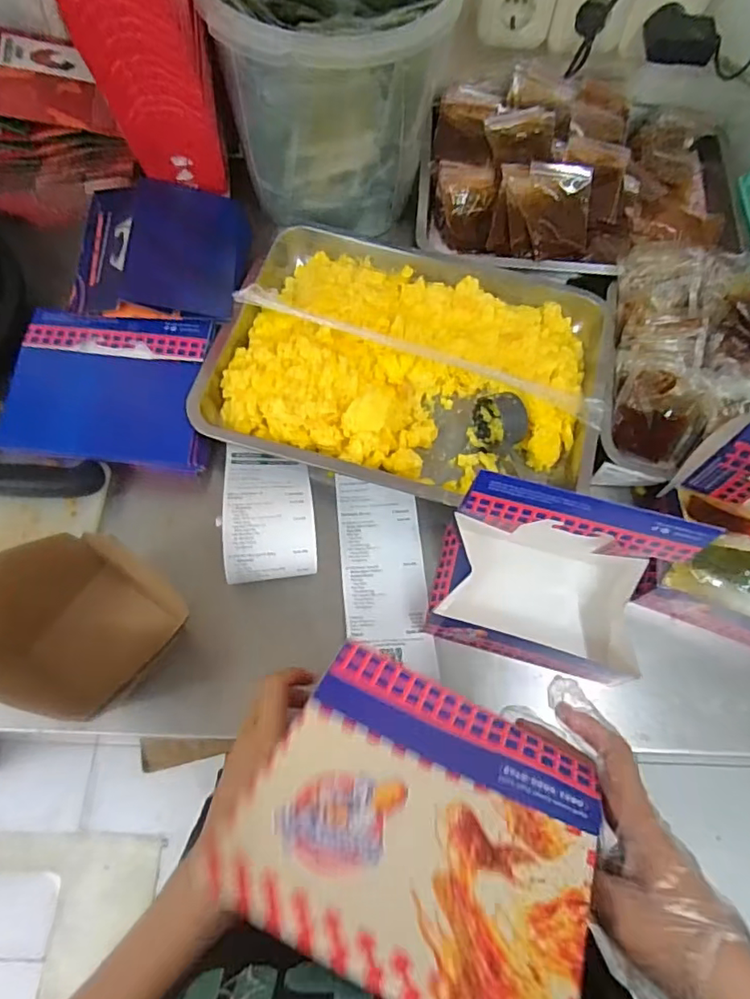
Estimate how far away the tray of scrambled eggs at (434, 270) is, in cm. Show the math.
Endpoints: (226, 323), (607, 417)
True span ~ 41.9 cm
Apparent span = sqrt((607 - 226)**2 + (417 - 323)**2) = 392 px
Focal length ~ 560 px
Depth = focal length * true span / apparent span = 560 * 41.9 / 392 = 59.9 cm
